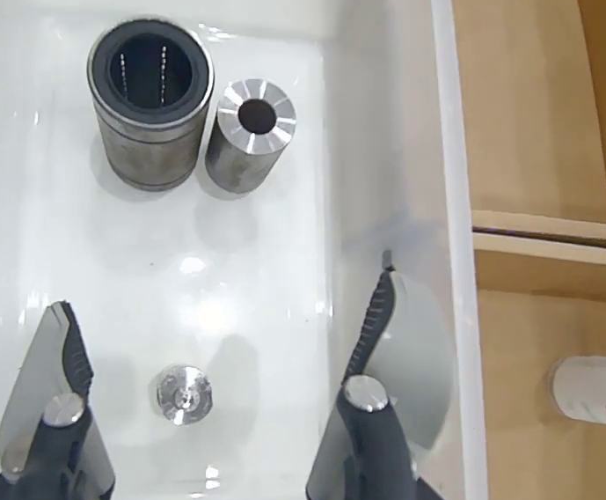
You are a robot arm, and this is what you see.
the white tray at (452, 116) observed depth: 0.179 m
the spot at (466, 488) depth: 0.147 m
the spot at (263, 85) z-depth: 0.208 m
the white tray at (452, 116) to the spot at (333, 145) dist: 0.100 m
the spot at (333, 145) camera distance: 0.269 m
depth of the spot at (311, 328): 0.244 m
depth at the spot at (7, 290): 0.193 m
